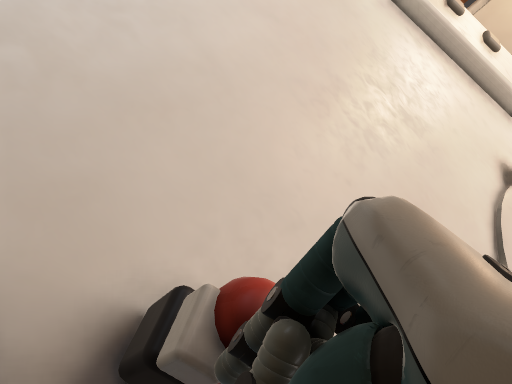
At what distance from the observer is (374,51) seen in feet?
2.467

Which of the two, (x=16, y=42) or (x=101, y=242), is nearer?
(x=101, y=242)

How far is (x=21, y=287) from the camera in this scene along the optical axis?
254 millimetres

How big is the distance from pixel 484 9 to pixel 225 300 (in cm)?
281.5

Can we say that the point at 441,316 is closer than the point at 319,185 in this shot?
Yes

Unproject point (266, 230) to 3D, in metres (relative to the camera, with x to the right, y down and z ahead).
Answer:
(0.009, 0.034, 0.392)

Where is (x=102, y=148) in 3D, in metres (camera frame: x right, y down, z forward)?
(-0.117, -0.033, 0.334)

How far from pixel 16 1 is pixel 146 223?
21.3 cm

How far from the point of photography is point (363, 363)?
0.091 metres

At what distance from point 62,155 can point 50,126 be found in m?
0.025

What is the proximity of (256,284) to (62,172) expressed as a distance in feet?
0.577

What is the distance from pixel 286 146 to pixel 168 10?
0.193 metres

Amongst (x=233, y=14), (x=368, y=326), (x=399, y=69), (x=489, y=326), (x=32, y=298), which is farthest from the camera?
(x=399, y=69)

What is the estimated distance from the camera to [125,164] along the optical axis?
1.112ft

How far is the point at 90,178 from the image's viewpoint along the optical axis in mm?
315

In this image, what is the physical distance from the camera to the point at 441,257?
0.100 metres

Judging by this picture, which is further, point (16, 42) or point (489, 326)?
point (16, 42)

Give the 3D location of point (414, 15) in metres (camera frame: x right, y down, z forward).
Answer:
(0.347, -0.386, 0.957)

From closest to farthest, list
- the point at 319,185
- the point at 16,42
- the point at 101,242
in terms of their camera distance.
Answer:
the point at 101,242 < the point at 16,42 < the point at 319,185

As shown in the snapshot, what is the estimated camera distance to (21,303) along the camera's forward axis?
250mm

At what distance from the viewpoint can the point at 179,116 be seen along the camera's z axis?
39.9 centimetres

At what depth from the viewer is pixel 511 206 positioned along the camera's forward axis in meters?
0.719

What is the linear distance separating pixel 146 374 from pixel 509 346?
203 mm
